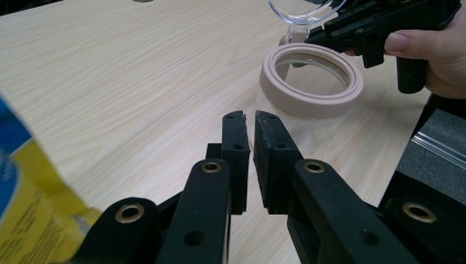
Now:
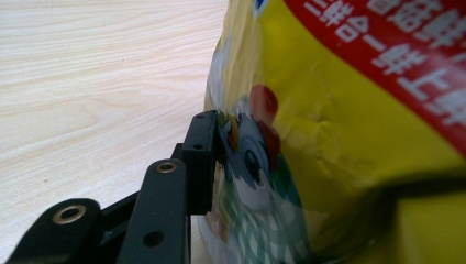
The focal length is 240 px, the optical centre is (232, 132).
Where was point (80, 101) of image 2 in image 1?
out of view
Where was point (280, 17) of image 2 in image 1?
out of view
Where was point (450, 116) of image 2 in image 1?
out of view
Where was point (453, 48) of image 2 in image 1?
out of view
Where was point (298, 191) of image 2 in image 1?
out of view
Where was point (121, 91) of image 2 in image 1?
out of view
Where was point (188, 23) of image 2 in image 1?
[64, 94]
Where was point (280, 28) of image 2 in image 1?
out of view
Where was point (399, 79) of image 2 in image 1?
out of view
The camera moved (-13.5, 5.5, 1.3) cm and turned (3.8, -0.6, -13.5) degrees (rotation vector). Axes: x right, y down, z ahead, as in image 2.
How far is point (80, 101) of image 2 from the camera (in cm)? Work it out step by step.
Match in image 1: out of view, so can't triangulate
Depth ~ 16.8 cm
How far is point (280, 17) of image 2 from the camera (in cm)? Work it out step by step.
Match in image 1: out of view, so can't triangulate
Depth ~ 5.8 cm
